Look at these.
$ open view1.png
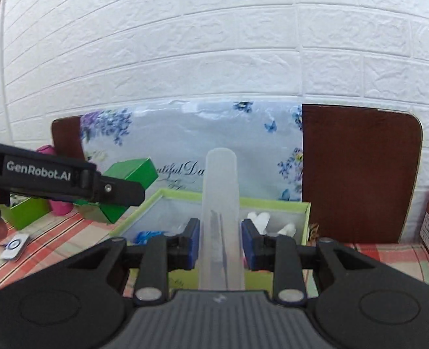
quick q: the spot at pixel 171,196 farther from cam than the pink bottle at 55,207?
no
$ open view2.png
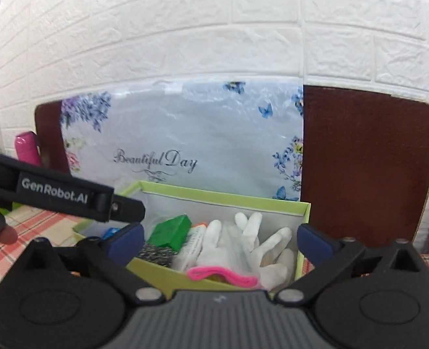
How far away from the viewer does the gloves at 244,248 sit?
It's 29.2 centimeters away.
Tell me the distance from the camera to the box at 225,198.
34.3 centimeters.
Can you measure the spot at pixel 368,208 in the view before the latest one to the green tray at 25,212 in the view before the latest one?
Around 79.9 centimeters.
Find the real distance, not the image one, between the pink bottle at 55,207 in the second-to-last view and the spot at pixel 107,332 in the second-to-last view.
Around 67.8 centimeters, point to point.
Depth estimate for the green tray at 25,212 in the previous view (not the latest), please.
Around 50.9 centimeters.
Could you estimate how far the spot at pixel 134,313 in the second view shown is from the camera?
5.0 centimeters or so.
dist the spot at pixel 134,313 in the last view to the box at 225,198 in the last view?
Roughly 29.5 centimeters.
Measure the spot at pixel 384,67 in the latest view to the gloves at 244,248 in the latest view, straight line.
That's roughly 30.9 centimeters.
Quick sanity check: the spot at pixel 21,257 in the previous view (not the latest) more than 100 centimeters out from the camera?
no
